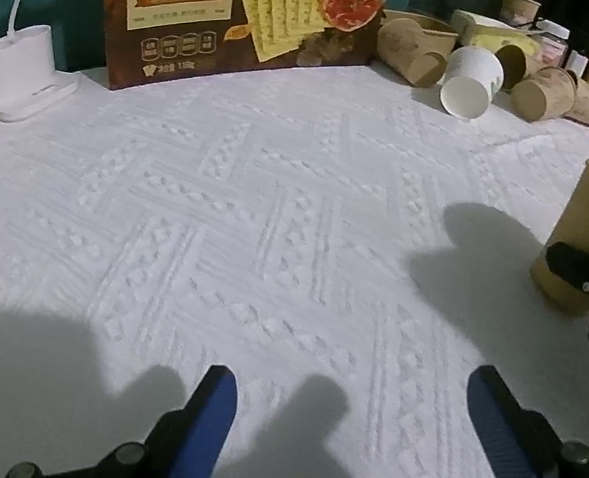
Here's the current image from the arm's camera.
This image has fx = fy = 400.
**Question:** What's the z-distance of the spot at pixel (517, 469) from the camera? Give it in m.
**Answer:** 0.066 m

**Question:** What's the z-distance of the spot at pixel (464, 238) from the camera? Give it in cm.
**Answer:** 25.6 cm

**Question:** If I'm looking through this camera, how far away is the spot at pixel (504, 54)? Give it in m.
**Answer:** 0.498 m

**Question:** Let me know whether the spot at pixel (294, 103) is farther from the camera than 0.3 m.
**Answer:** yes

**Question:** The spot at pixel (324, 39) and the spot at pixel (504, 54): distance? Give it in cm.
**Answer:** 27.7 cm

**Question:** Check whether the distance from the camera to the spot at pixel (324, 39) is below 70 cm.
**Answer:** yes

